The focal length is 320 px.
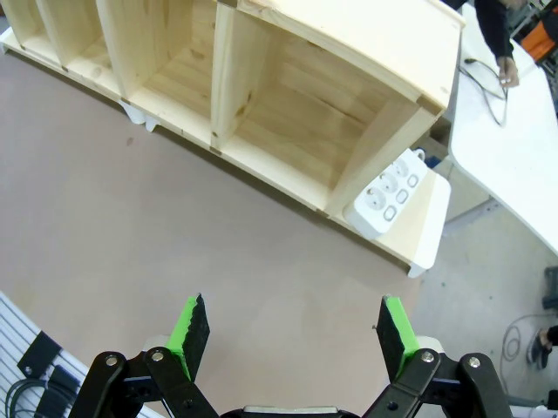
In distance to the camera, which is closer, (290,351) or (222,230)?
(290,351)

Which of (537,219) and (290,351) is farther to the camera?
(537,219)

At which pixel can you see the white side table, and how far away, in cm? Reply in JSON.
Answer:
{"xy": [523, 174], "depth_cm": 76.5}

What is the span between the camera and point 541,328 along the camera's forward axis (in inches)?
66.59

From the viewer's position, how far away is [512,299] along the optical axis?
1.708 m

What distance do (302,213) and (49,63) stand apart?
2.009 ft

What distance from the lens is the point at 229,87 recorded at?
357 millimetres

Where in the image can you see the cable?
(483, 87)

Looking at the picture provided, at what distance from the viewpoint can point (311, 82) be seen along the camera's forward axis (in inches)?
19.86

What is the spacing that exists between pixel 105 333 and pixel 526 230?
2.715 meters

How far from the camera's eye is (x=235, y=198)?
20.68 inches

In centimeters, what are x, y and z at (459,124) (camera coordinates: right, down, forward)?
(49.6, -25.1, 74.7)

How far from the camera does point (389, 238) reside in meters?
0.499

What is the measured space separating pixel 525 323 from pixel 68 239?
2540 millimetres

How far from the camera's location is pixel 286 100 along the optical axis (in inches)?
20.71

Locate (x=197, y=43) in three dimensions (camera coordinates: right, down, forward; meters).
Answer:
(-0.156, -0.330, 0.527)

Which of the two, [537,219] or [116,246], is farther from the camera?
[537,219]

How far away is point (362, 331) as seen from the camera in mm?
493

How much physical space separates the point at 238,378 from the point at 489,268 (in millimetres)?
1945
